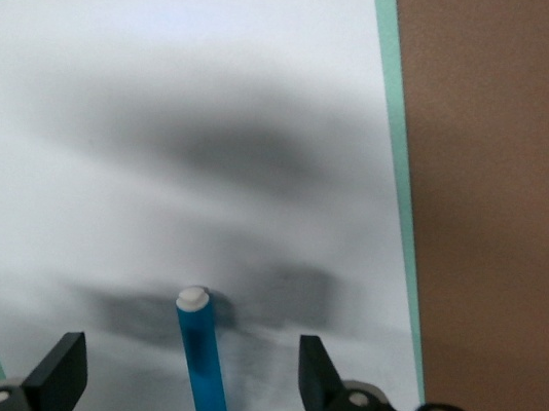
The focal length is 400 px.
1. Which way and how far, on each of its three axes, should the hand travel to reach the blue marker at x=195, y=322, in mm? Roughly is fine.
1 millimetre left, 5 millimetres up, 14 millimetres forward
